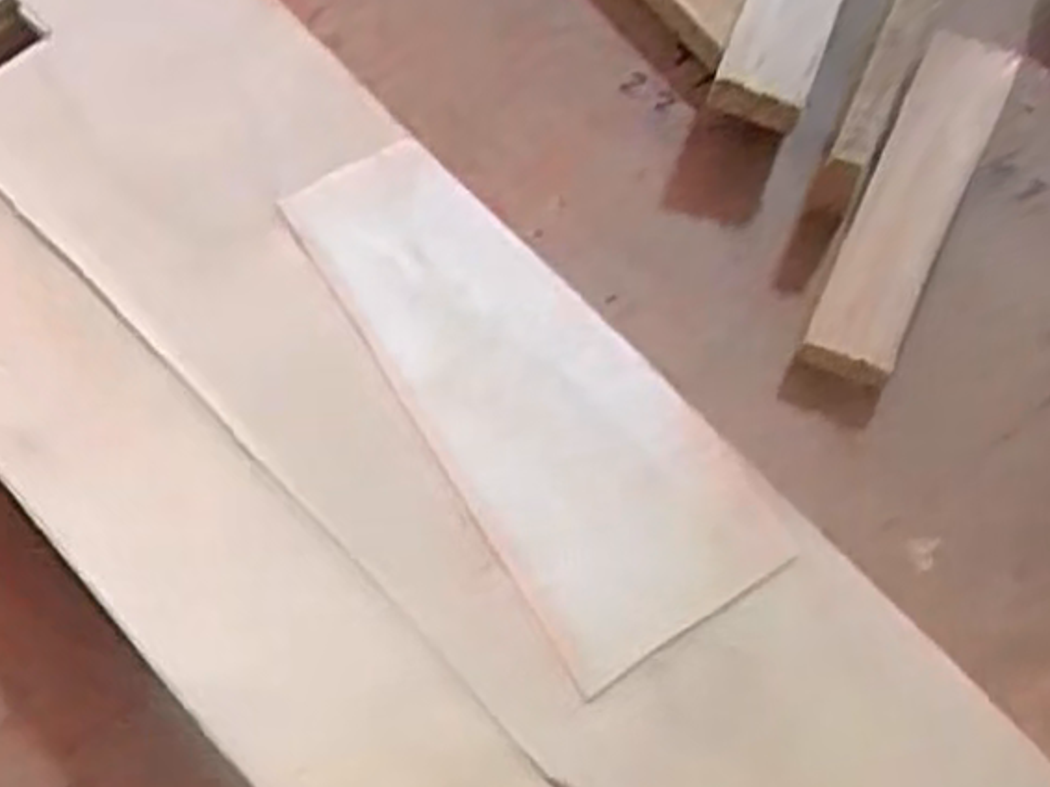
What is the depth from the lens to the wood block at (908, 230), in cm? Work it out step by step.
Opposite edges: (978, 42), (836, 377)
Real size across the line of sight ≈ 14.3 cm
Size in pixels = √((978 - 836)² + (377 - 42)²) = 364 px
Focal length ≈ 1320 px
Distance = focal length · real size / size in pixels = 1320 · 14.3 / 364 = 51.9 cm
